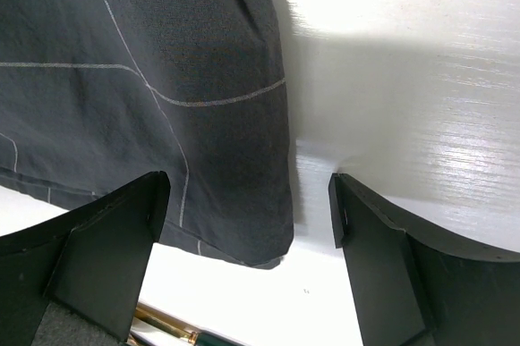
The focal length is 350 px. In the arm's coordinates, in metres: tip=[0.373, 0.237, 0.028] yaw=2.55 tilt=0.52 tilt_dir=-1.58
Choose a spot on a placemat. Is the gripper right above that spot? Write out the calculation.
Placemat: pixel (100, 59)
Going straight down, the gripper lands at: (247, 181)
Error right in the image ≈ -0.062 m
Error up in the image ≈ 0.049 m
Image right, in the arm's axes = (cos(yaw), sin(yaw)) = (cos(2.55), sin(2.55)) = (-0.830, 0.558)
Image up, in the arm's axes = (-sin(yaw), cos(yaw)) = (-0.558, -0.830)
Move = error right * image right + error up * image up = -0.062 * (-0.830, 0.558) + 0.049 * (-0.558, -0.830) = (0.024, -0.075) m
New position = tip + move = (0.373, 0.237) + (0.024, -0.075) = (0.397, 0.162) m
Distance to move = sqrt(0.024^2 + (-0.075)^2) = 0.079 m
Lined up (within 0.02 m)? 0.079 >= 0.02, so no
